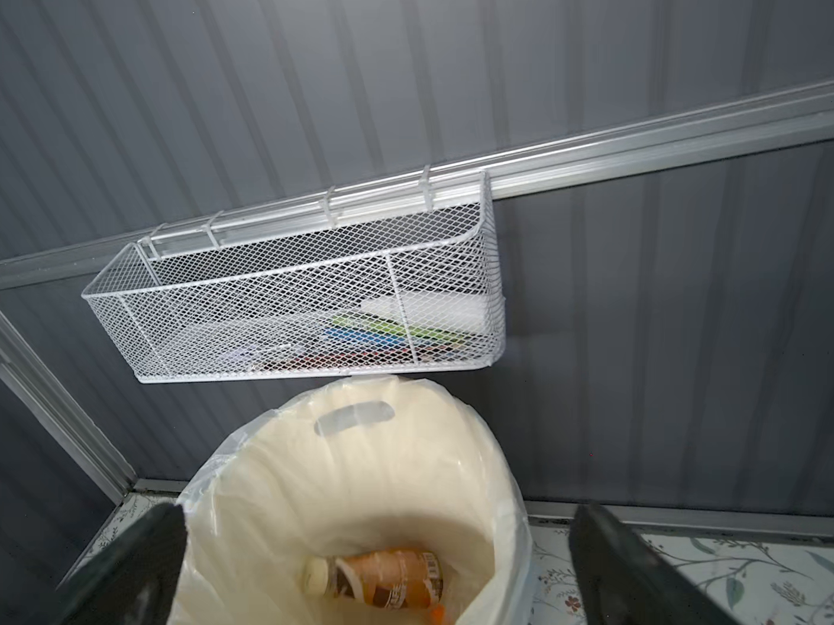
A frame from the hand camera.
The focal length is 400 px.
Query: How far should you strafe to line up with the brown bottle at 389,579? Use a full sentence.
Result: The left-right offset of the brown bottle at 389,579 with respect to the end effector is 1.6 cm to the right.
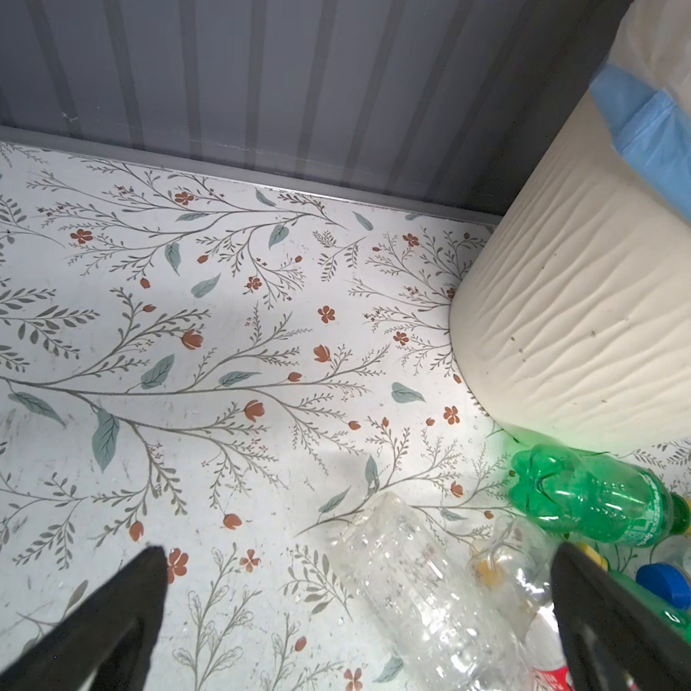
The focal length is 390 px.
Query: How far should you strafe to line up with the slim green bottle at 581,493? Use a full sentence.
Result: The left-right offset of the slim green bottle at 581,493 with respect to the end effector is 16.6 cm to the right.
